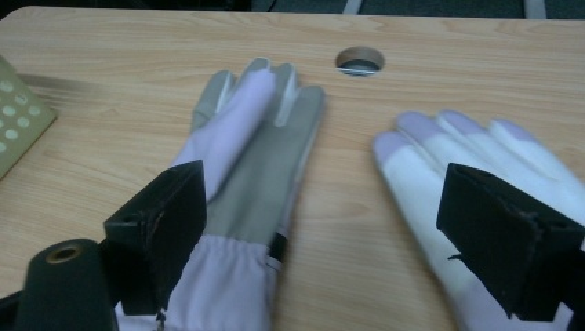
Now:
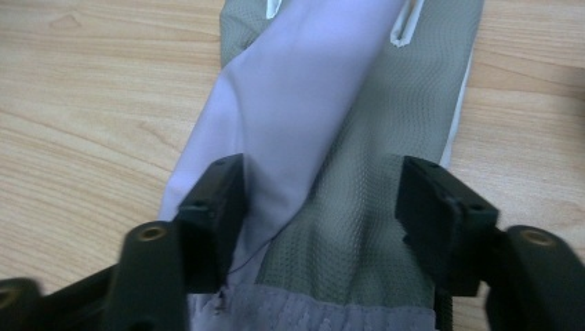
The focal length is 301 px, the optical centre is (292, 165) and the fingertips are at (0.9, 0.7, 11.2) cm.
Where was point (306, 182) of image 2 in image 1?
[216, 183]
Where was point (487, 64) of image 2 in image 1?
[333, 135]
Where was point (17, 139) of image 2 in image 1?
[77, 177]
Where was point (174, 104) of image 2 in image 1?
[166, 157]
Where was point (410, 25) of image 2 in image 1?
[285, 116]
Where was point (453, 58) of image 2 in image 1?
[303, 131]
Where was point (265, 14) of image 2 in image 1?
[215, 110]
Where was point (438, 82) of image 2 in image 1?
[294, 142]
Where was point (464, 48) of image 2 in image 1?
[309, 126]
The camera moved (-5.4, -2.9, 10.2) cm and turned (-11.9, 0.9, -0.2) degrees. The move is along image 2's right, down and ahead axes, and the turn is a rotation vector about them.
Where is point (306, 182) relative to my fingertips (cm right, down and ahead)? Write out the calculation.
Match in image 1: (216, 183)
Lens distortion: small
Corrected for the turn = (216, 183) rotated by (11.9, -0.9, 0.2) degrees = (210, 120)
Parallax in x = 210 - 306 = -96 px
Pixels from centre = 210 - 292 = -82 px
Depth = (focal length * move right - pixels from centre * move ahead) / parallax = (301 * (-5.4) - (-82) * 10.2) / (-96) = (-1625.4 - (-836.4)) / (-96) = -789 / (-96) = 8.2 cm
Right of the camera = (x - centre x) * depth / focal length = (306 - 292) * 8.2 / 301 = 0.4 cm
Down from the camera = (y - centre y) * depth / focal length = (182 - 165) * 8.2 / 301 = 0.5 cm
Offset = (right, down, depth) - fingertips = (0.4, 0.5, 8.2) - (0.9, 0.7, 11.2) = (-0.5, -0.2, -3.0) cm
Is that point where the fingertips would close? maybe
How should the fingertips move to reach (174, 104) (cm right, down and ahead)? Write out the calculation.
Match in image 1: (166, 157)
Lens distortion: small
Corrected for the turn = (166, 157) rotated by (11.9, -0.9, 0.2) degrees = (157, 92)
Parallax in x = 157 - 174 = -17 px
Pixels from centre = 157 - 292 = -135 px
Depth = (focal length * move right - pixels from centre * move ahead) / parallax = (301 * (-5.4) - (-135) * 10.2) / (-17) = (-1625.4 - (-1377)) / (-17) = -248.4 / (-17) = 14.6 cm
Right of the camera = (x - centre x) * depth / focal length = (174 - 292) * 14.6 / 301 = -5.7 cm
Down from the camera = (y - centre y) * depth / focal length = (104 - 165) * 14.6 / 301 = -3.0 cm
Offset = (right, down, depth) - fingertips = (-5.7, -3.0, 14.6) - (0.9, 0.7, 11.2) = (-6.6, -3.7, 3.4) cm
Is that point where the fingertips would close? no
